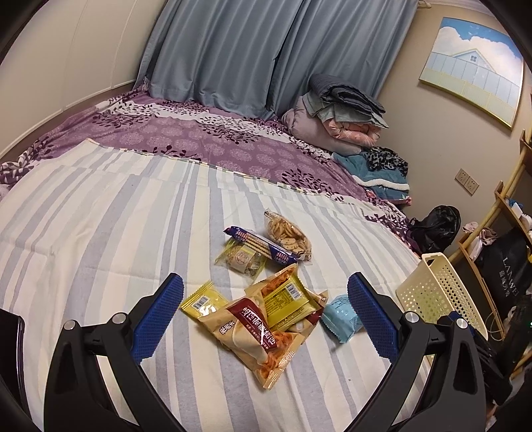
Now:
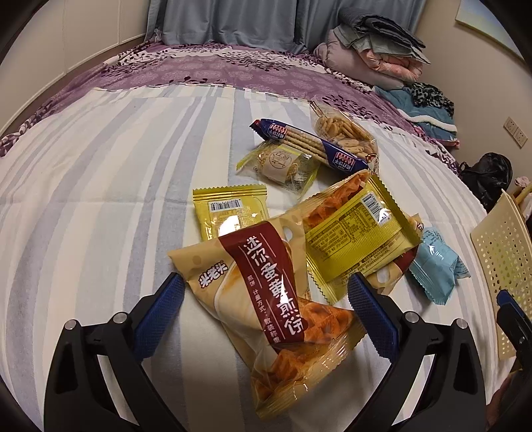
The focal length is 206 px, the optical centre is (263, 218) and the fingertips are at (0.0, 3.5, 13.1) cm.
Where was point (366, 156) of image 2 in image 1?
[299, 251]
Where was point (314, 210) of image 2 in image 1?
[260, 290]
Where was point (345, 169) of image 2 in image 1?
[282, 263]
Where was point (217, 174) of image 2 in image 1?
[203, 265]
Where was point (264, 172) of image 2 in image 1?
[231, 264]
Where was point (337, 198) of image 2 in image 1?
[273, 284]
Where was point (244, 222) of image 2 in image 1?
[215, 307]
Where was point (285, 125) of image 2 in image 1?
[246, 232]
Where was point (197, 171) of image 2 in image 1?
[190, 262]
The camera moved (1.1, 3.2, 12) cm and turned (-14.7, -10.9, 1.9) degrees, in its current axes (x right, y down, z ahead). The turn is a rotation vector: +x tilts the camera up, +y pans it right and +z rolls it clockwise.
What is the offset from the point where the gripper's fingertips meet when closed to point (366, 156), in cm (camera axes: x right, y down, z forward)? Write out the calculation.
Match in image 1: (299, 251)
Lens distortion: too large to triangulate
Estimated depth ≈ 17.7 cm
Right of the camera ≈ 10.1 cm
Down from the camera ≈ -6.1 cm
Offset = (right, down, depth) - fingertips = (10.1, -6.1, 17.7) - (0.0, 3.5, 13.1) = (10.1, -9.6, 4.6) cm
Would the fingertips close on that exact spot? no
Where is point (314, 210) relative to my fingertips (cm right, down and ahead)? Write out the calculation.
Match in image 1: (260, 290)
Lens distortion: too large to triangulate
Estimated depth ≈ 14.3 cm
Right of the camera = (x - centre x) · depth / focal length = (314 - 263) · 14.3 / 206 = 3.5 cm
Down from the camera = (y - centre y) · depth / focal length = (210 - 218) · 14.3 / 206 = -0.6 cm
Offset = (right, down, depth) - fingertips = (3.5, -0.6, 14.3) - (0.0, 3.5, 13.1) = (3.5, -4.1, 1.2) cm
Would the fingertips close on that exact spot? no
